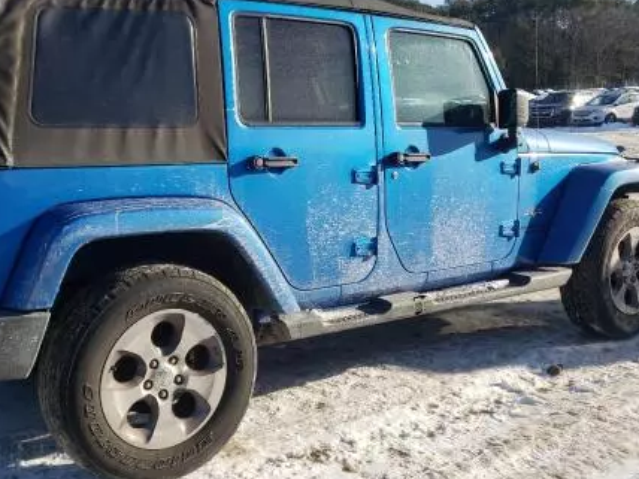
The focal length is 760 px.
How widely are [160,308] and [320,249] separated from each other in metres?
0.98

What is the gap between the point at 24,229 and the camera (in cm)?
289

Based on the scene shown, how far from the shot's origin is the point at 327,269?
3.83 meters

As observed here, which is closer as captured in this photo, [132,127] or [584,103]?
[132,127]

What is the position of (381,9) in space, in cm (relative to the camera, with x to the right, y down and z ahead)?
(33, -124, 412)

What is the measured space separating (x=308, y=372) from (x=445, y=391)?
0.81 meters

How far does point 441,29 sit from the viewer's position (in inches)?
176

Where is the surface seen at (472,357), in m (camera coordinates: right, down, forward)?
(0.94, 0.72, 4.80)

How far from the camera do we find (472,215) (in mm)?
4454

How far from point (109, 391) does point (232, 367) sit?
549 mm

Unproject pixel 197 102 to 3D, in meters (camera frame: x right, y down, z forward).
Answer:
(-0.54, -0.61, 3.35)

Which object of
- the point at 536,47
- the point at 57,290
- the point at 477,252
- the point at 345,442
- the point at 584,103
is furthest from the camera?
the point at 536,47

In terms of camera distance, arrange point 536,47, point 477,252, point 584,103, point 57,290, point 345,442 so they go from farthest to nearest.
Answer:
point 536,47, point 584,103, point 477,252, point 345,442, point 57,290

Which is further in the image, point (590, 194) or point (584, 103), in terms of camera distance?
point (584, 103)

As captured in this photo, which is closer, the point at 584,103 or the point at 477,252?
the point at 477,252

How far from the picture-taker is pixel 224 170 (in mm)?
3409

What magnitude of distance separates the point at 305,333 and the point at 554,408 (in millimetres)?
1383

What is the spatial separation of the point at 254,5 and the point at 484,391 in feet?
7.80

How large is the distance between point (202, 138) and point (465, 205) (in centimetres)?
173

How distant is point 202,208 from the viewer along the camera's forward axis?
323cm

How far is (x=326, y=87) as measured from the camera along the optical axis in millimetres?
3844

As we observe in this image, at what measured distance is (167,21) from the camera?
3.29 m

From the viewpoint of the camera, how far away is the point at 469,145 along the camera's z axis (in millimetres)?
4414
